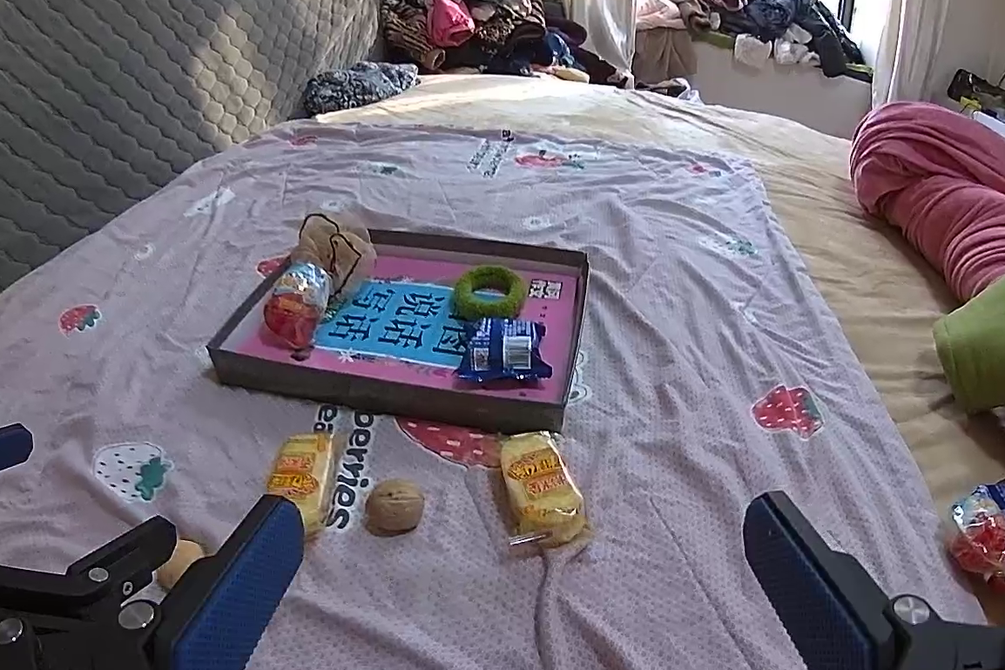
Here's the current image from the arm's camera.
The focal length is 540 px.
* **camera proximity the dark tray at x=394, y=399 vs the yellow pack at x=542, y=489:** yellow pack
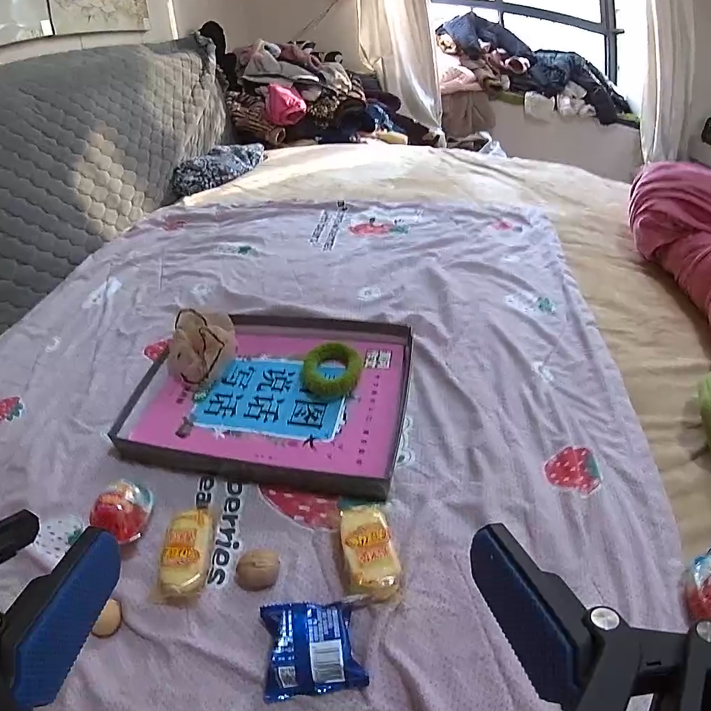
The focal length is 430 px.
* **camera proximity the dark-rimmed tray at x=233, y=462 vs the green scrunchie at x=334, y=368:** dark-rimmed tray
